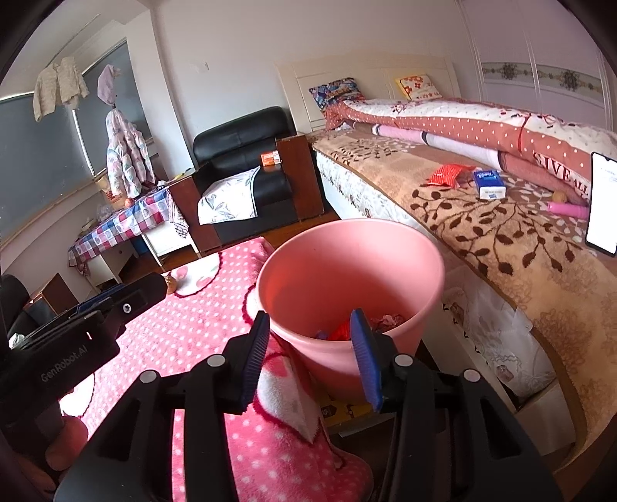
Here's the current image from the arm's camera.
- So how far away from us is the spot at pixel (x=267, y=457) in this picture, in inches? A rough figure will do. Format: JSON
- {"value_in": 5}
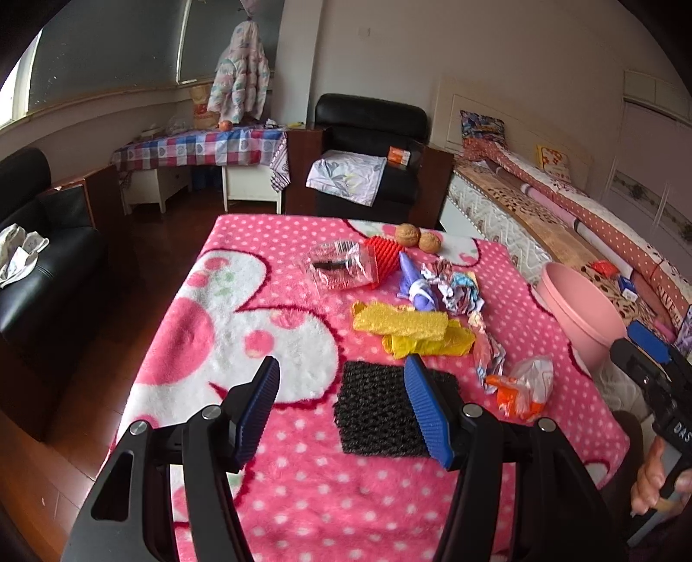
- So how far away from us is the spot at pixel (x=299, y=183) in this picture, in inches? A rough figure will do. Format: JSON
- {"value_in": 55}
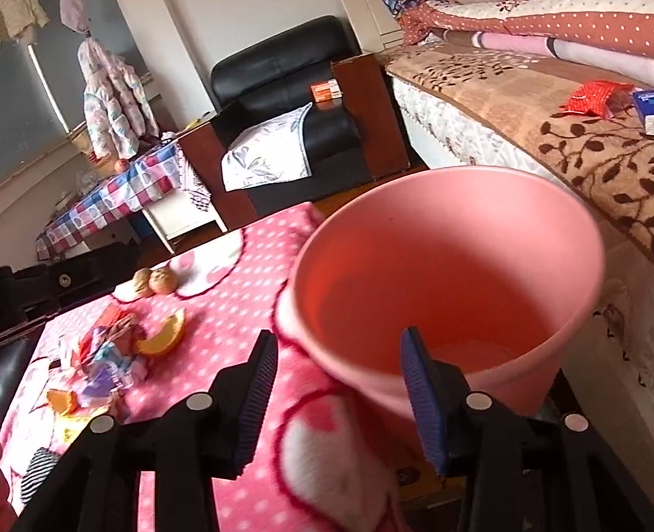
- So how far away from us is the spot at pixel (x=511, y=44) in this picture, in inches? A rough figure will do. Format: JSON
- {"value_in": 26}
